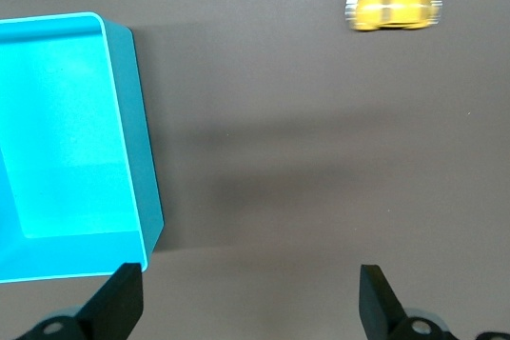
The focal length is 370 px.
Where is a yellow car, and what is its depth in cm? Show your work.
Position in the image: (371, 10)
Endpoints: (345, 12), (439, 9)
Span in the image = √((439 − 345)² + (12 − 9)²) = 94 px
True span ≈ 12.7 cm
Distance = focal length × true span / span in the image = 370 × 12.7 / 94 = 50.0 cm
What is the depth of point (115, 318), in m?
0.125
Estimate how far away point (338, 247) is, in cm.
57.5
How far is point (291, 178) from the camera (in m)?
0.549
